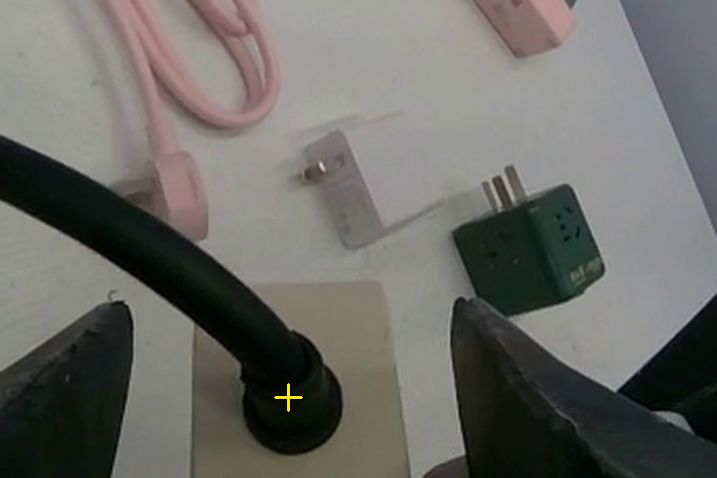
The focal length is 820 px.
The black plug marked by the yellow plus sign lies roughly 4.8 centimetres from the fingertips.
